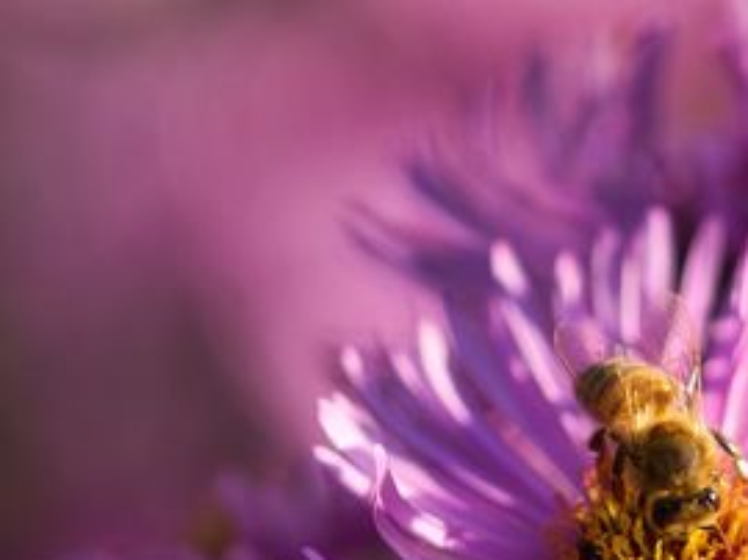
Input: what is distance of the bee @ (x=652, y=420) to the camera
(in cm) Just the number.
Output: 15.6
